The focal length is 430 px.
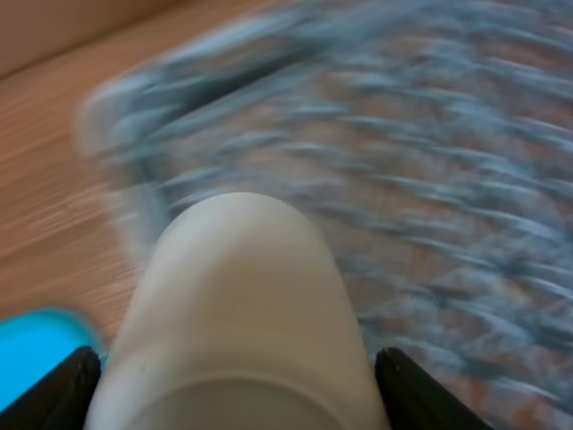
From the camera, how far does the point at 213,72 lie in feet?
1.120

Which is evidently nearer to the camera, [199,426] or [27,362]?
[199,426]

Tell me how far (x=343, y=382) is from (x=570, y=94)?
1.159ft

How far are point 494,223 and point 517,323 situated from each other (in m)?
0.074

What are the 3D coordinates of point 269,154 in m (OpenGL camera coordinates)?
(-0.016, 0.050, -0.361)

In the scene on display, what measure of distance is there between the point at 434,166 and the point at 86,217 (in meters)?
0.295

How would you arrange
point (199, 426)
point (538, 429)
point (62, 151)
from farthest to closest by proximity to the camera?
1. point (62, 151)
2. point (538, 429)
3. point (199, 426)

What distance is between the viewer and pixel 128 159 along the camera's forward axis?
1.222 ft

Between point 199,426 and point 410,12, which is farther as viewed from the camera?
point 410,12

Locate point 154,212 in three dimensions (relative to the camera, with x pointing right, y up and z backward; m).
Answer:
(-0.116, 0.002, -0.367)

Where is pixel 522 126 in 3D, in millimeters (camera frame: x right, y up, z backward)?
(176, 67, -346)

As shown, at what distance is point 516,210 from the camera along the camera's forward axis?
341 mm

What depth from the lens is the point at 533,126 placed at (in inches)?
13.65

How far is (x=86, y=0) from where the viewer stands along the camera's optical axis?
33.0 centimetres

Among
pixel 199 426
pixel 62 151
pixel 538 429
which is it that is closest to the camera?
pixel 199 426

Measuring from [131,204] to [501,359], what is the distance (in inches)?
12.41

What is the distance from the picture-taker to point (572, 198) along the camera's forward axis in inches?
13.45

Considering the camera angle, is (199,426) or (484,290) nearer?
(199,426)

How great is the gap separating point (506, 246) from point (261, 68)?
0.230 meters

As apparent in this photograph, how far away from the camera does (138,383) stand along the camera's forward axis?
0.227ft

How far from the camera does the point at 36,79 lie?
0.380 m

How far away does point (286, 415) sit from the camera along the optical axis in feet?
0.223

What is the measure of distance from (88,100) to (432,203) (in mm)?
309
